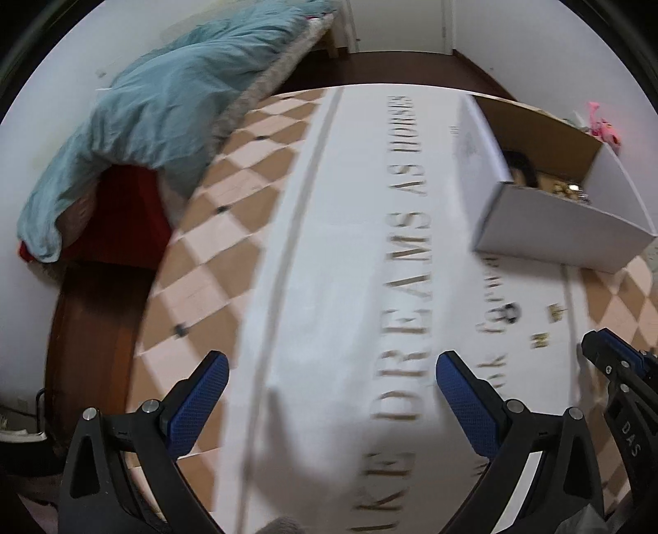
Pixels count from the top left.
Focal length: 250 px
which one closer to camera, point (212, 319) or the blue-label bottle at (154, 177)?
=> There isn't a blue-label bottle in this view.
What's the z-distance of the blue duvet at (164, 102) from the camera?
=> ~8.6 inches
